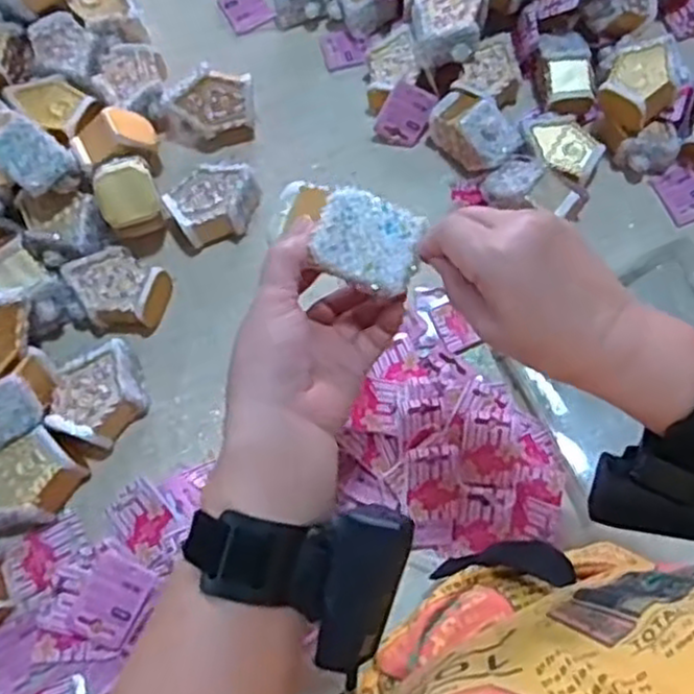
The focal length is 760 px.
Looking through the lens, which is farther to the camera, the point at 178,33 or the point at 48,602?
the point at 178,33

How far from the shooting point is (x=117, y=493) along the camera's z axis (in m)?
0.67

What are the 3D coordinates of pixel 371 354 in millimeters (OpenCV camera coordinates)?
(17, 2, 443)

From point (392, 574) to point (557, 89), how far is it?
533mm

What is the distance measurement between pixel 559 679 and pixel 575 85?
0.57 metres

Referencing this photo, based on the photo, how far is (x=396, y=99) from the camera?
720 mm

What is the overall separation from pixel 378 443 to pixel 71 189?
0.36 metres

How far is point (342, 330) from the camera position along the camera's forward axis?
1.485 feet

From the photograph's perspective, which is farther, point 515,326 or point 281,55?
point 281,55

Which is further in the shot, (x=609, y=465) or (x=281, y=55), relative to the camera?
(x=281, y=55)

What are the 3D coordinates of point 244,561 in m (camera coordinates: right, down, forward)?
(-0.042, 0.092, 0.355)

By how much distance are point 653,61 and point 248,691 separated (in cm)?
60.4

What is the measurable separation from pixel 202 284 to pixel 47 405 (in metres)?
0.17

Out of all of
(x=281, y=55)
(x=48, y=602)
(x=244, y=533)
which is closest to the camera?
(x=244, y=533)

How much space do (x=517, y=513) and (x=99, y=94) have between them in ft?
1.80

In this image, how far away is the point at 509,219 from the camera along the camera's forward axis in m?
0.36

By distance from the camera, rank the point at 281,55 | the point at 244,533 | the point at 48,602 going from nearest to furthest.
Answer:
the point at 244,533, the point at 48,602, the point at 281,55

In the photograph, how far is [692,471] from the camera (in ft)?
1.17

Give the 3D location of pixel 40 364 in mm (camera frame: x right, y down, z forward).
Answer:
(-248, 9, 677)

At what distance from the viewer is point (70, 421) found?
0.66 metres

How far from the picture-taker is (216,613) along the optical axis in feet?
1.19

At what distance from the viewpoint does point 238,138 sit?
0.76 meters

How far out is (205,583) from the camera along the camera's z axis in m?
0.36
